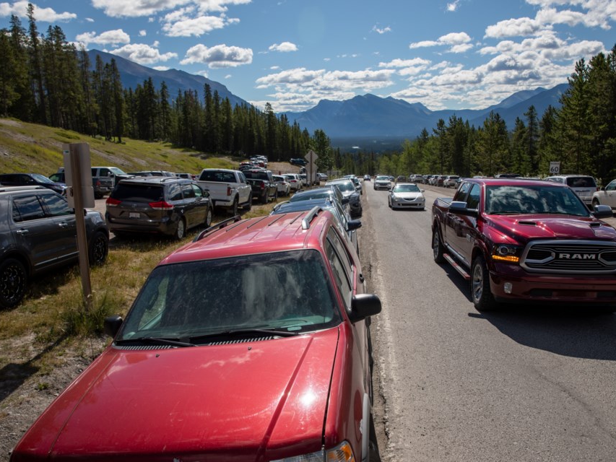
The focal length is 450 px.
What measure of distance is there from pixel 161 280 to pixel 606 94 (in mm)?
54721

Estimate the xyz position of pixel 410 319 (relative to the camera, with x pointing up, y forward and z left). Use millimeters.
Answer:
(-1285, 6582, -1487)

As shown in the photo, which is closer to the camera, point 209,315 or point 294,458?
point 294,458

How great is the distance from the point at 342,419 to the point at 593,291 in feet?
16.7

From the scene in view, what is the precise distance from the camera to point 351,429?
2.25m

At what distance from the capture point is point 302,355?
104 inches

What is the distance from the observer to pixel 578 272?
5.90m

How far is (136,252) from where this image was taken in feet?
37.5

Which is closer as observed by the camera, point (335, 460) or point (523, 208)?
point (335, 460)

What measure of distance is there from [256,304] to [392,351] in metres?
2.80

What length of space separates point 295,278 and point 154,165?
68.2m

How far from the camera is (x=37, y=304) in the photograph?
717 centimetres

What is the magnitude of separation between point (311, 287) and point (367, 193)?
44722 millimetres

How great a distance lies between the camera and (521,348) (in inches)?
212

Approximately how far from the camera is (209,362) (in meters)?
2.64

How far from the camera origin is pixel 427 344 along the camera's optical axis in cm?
559

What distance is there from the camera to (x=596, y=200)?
879 inches

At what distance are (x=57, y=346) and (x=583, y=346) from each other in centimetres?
649

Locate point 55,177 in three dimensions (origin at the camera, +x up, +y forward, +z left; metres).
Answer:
(3.28, 27.55, 15.62)

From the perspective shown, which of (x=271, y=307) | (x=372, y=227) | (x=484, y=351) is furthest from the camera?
(x=372, y=227)

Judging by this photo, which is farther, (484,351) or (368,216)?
(368,216)

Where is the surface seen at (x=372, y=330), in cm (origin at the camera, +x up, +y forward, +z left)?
(-137, 618, -88)

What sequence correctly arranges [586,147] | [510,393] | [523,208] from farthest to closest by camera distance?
[586,147]
[523,208]
[510,393]
